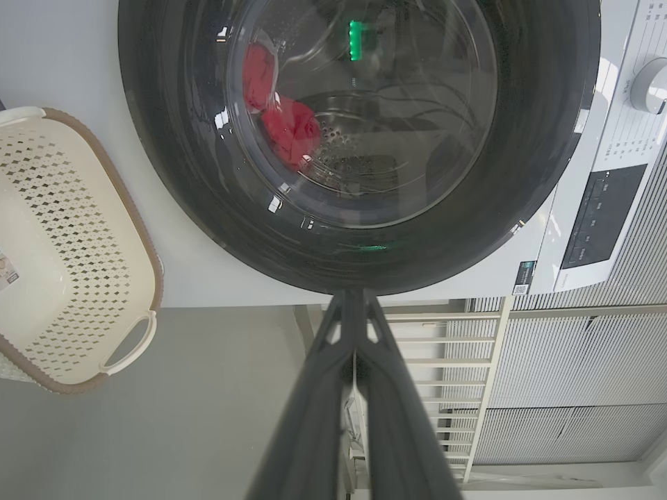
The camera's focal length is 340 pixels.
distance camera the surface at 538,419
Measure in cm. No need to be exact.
201
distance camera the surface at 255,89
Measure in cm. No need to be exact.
44
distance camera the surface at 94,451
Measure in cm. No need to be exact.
54
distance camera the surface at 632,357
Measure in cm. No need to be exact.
165
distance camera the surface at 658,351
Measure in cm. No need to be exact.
161
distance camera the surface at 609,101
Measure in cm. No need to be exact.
36
